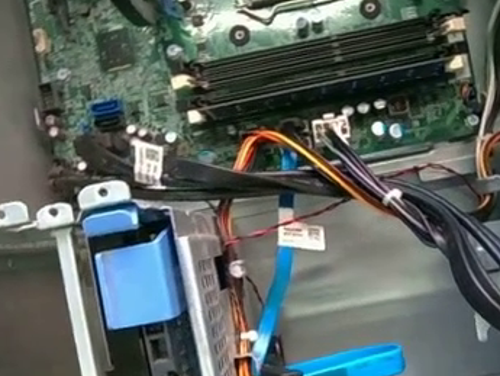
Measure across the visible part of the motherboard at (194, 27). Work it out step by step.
Actual size ~ 24.1 cm
Opposite edges: (33, 29), (464, 25)
Apparent size = sqrt((464 - 33)**2 + (29 - 25)**2) = 431 px
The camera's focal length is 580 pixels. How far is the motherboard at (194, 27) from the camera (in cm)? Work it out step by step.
Depth = focal length * actual size / apparent size = 580 * 24.1 / 431 = 32.4 cm
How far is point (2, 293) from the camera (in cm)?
26.0
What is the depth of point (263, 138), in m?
0.296
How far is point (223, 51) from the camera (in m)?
0.326
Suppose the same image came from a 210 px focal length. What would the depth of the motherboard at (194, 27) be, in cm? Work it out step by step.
Depth = focal length * actual size / apparent size = 210 * 24.1 / 431 = 11.7 cm
